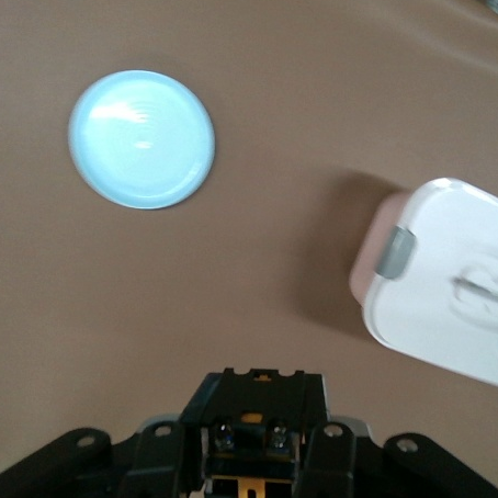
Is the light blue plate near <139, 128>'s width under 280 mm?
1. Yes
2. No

1

